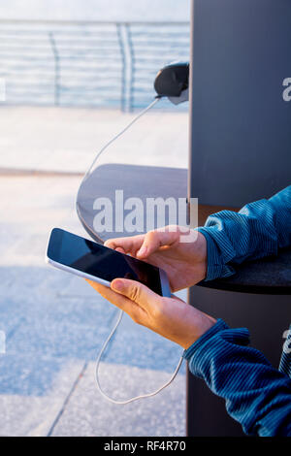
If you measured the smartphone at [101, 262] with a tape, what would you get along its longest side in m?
Roughly 0.148 metres at its longest.
